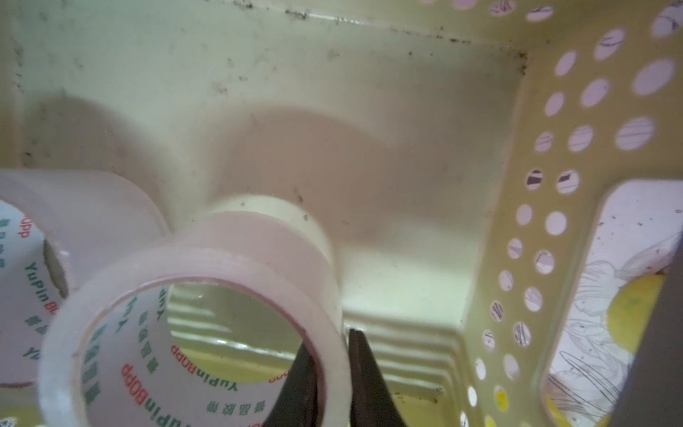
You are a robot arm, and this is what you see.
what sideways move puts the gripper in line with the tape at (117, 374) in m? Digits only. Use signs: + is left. 0.078
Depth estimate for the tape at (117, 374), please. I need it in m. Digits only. 0.086
